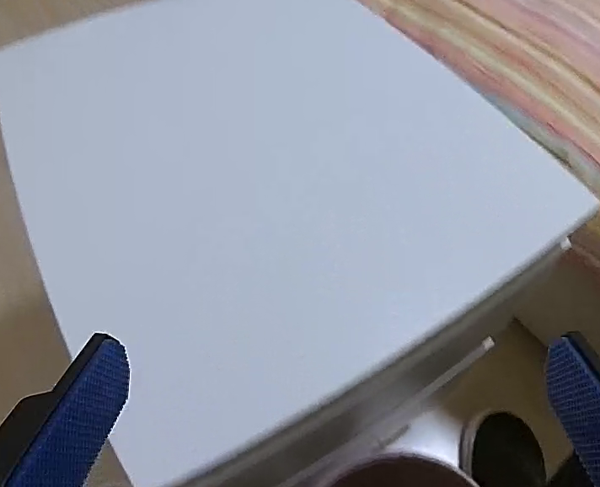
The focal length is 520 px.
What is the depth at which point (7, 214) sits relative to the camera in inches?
34.62

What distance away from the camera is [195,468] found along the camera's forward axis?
21.5 cm

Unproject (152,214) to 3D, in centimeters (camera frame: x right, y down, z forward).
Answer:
(-8.7, -1.6, 29.7)

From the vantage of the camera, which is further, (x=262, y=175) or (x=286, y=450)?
(x=262, y=175)

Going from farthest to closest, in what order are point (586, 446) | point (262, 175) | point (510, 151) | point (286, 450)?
point (510, 151)
point (262, 175)
point (286, 450)
point (586, 446)

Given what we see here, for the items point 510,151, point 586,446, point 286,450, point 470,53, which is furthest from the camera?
point 470,53

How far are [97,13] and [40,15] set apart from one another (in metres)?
0.193

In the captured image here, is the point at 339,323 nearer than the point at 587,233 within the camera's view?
Yes

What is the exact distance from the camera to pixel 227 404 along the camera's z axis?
0.770 feet

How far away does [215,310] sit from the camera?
0.264 m

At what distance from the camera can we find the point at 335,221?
304mm

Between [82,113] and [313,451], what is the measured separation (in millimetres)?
293

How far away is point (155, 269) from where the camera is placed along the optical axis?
275mm

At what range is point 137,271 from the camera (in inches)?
10.74

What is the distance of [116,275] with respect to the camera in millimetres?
270

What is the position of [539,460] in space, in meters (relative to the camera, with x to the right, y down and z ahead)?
(0.334, 0.318, 0.639)

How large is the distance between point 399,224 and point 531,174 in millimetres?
117

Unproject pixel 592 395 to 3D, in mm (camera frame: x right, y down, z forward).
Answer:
(56, 31, 86)

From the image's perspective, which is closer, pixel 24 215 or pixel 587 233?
pixel 24 215

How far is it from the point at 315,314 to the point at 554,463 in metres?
0.611

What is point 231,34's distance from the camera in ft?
1.364

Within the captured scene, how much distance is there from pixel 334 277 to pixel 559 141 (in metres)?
0.399

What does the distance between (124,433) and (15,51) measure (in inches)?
13.63
